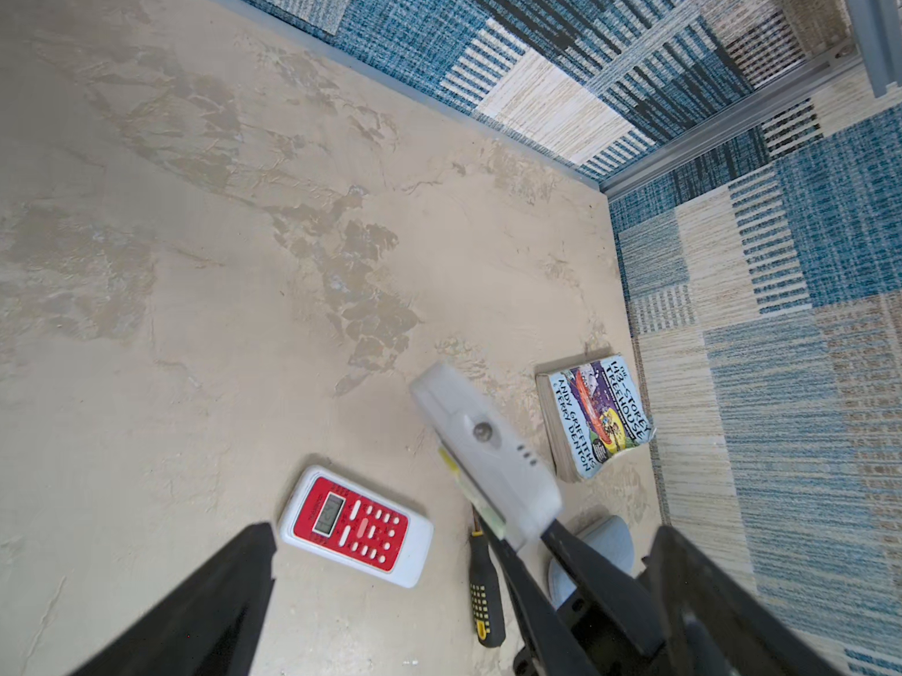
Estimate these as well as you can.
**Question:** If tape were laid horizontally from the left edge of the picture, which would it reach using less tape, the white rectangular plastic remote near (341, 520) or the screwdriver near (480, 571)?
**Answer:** The white rectangular plastic remote

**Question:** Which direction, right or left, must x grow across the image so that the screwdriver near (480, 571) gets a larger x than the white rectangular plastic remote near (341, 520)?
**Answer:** Right

